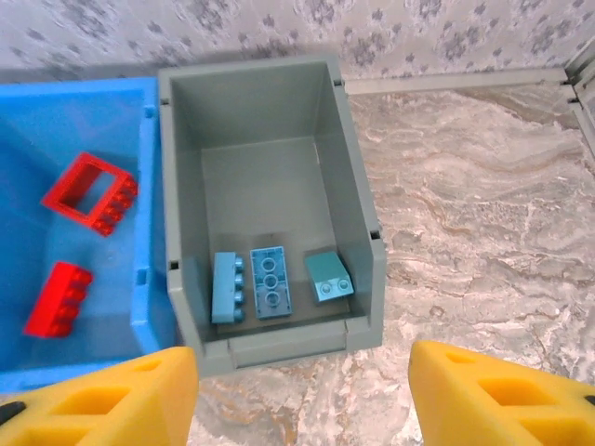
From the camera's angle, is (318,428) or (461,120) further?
(461,120)

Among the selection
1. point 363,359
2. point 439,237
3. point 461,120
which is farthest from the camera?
point 461,120

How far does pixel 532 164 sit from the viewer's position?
0.42m

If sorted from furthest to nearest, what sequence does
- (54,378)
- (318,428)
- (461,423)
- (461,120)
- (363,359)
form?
(461,120), (363,359), (318,428), (54,378), (461,423)

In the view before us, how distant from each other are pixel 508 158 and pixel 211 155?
1.125ft

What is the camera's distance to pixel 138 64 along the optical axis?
0.40 m

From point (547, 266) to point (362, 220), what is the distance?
245 millimetres

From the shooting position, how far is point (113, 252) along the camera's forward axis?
0.36m

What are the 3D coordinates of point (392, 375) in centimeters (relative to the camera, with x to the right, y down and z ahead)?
(8.7, 14.2, 33.6)

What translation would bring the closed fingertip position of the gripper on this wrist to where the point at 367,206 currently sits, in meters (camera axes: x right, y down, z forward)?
(0.050, -0.048, 0.175)

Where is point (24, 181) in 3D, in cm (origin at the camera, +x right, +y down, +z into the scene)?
(-25.3, -3.9, 33.1)

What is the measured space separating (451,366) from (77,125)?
0.37 metres

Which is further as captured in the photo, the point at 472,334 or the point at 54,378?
the point at 472,334

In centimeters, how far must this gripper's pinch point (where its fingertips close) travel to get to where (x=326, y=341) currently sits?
20.9

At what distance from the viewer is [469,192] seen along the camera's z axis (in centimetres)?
40.5

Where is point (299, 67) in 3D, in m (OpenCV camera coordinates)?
(0.001, -0.135, 0.313)

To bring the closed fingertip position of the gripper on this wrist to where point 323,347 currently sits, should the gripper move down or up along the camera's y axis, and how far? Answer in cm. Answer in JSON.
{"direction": "down", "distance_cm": 6.6}

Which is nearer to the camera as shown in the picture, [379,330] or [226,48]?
[379,330]

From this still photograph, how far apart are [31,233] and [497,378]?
0.39 metres

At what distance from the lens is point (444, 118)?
0.44 m

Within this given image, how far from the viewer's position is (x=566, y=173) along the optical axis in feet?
1.38

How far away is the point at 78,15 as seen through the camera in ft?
1.12

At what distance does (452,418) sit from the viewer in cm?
6.9

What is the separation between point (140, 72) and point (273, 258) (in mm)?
268

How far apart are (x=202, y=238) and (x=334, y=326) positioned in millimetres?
145

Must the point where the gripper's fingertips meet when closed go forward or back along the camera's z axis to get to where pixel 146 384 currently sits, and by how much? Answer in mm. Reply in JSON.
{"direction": "back", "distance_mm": 23}

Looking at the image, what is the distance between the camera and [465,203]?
1.314 ft
